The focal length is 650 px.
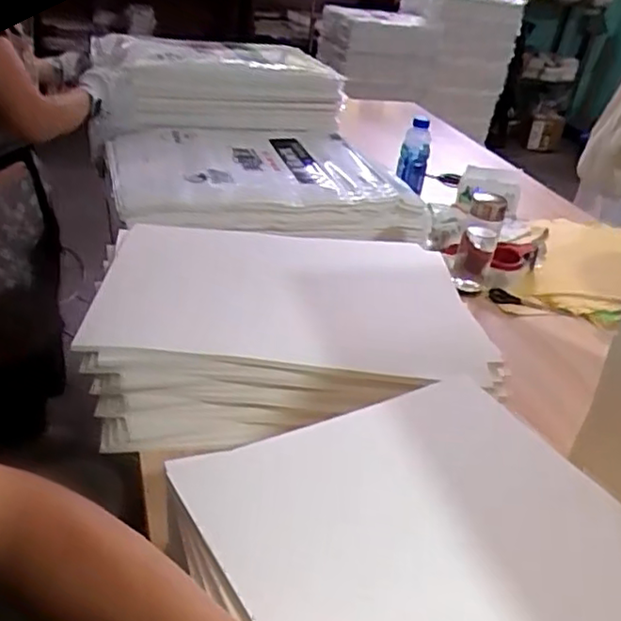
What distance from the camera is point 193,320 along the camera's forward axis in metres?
1.09

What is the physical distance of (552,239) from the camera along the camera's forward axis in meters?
1.44

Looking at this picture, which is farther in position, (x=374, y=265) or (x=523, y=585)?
(x=374, y=265)

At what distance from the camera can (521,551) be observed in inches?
21.38

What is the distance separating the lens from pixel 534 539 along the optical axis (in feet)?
1.82

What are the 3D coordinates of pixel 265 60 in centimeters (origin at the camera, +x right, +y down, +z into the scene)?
(-11.4, -63.5, 164.7)

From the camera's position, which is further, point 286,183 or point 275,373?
point 286,183

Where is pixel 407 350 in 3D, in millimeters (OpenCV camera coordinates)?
(155, 63, 1029)

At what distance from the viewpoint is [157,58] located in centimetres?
158.5

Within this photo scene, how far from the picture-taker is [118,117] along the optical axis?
148.3 centimetres

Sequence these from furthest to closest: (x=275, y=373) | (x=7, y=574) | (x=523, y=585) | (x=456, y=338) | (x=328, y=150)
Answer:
(x=328, y=150) → (x=456, y=338) → (x=275, y=373) → (x=523, y=585) → (x=7, y=574)

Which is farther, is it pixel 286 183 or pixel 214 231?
pixel 286 183

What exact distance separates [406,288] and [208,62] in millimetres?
918

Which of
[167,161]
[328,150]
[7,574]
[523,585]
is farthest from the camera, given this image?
[328,150]

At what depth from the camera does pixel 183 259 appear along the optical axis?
3.556 ft

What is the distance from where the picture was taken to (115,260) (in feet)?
3.52

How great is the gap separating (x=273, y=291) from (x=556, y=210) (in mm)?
1072

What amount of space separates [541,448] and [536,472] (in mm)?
42

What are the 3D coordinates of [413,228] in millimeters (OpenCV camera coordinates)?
(218, -174, 1369)

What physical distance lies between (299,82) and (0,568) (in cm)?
139.0

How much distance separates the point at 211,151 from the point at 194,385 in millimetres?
868

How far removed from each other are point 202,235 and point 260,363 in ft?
1.19

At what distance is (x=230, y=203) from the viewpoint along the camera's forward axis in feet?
4.17
